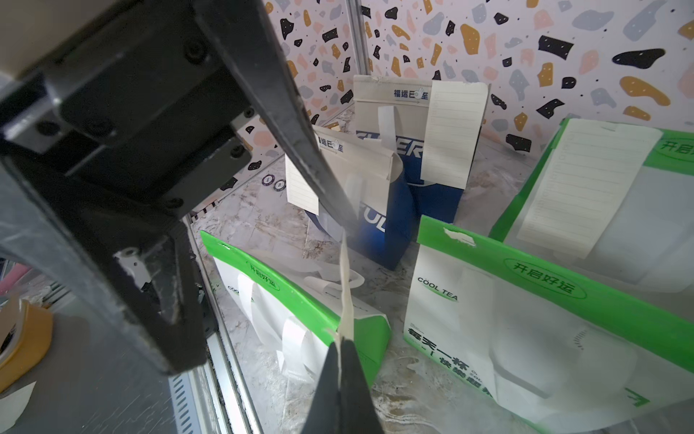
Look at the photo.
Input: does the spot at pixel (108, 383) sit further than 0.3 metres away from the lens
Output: yes
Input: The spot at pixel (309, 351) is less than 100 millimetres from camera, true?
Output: no
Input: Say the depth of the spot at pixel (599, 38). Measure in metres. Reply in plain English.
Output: The spot at pixel (599, 38) is at a depth of 0.369 metres.
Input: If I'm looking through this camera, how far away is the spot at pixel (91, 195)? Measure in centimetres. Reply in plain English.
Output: From the lens, the spot at pixel (91, 195) is about 8.7 centimetres away.
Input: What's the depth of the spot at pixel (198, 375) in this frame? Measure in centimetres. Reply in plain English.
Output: The estimated depth of the spot at pixel (198, 375) from the camera is 46.0 centimetres.
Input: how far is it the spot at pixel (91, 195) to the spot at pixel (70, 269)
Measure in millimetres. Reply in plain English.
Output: Taking depth into account, the spot at pixel (91, 195) and the spot at pixel (70, 269) are 32 millimetres apart.
